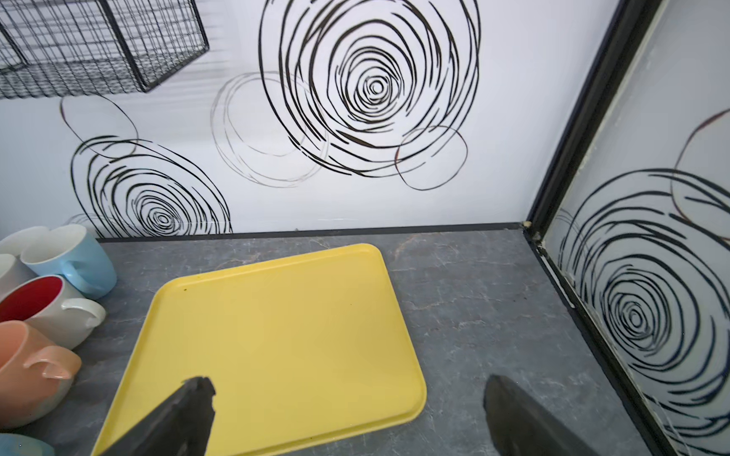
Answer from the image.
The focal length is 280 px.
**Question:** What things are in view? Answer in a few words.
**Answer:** Mugs, yellow tray, black wire basket, patterned walls

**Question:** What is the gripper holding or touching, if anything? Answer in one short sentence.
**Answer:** The gripper isn't holding anything.

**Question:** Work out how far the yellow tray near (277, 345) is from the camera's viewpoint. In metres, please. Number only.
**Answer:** 0.387

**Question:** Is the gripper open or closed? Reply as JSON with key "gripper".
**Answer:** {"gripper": "open"}

